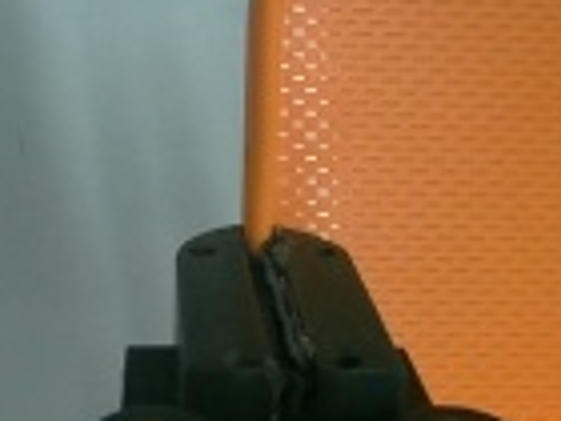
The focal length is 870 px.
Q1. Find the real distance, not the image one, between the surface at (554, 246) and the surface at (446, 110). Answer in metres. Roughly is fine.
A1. 0.02 m

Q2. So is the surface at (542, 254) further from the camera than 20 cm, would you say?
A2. no

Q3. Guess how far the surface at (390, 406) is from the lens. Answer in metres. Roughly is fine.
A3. 0.07 m

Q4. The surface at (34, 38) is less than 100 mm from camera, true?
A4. no

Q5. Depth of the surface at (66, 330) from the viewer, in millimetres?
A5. 181 mm

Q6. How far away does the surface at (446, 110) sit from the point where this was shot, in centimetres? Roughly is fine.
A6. 10 cm

